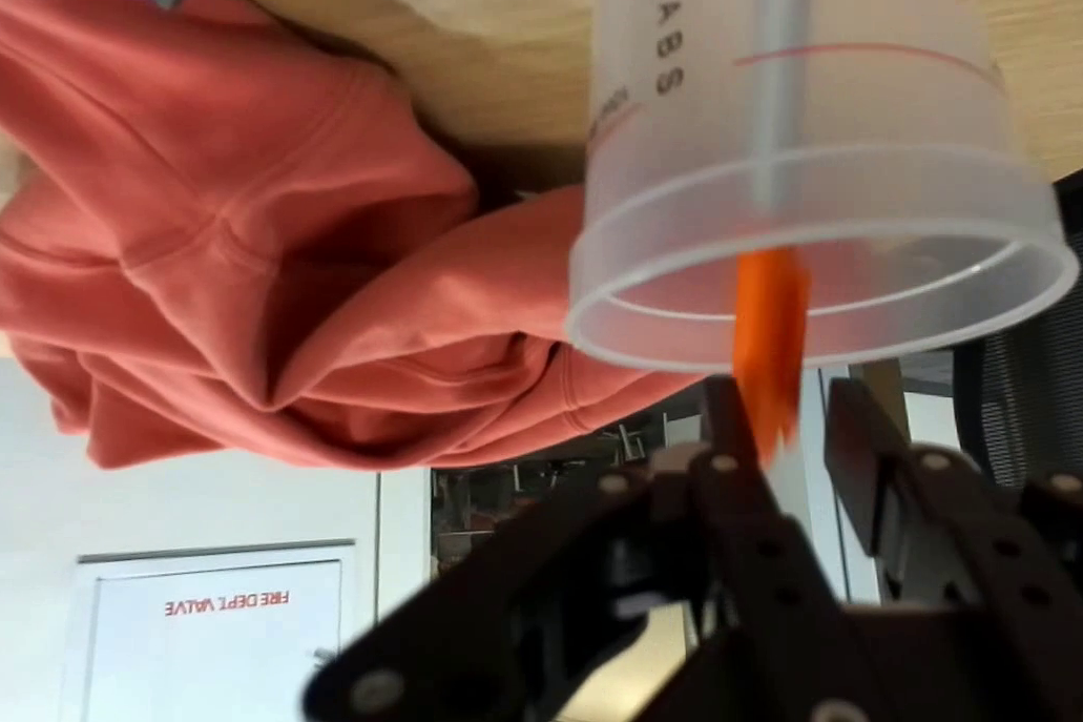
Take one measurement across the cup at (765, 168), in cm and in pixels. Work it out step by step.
True span ~ 8.4 cm
Opposite edges: (587, 168), (1037, 168)
Span in pixels = 1037 - 587 = 450 px
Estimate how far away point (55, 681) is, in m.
1.989
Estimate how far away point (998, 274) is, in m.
0.161
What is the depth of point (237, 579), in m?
2.328
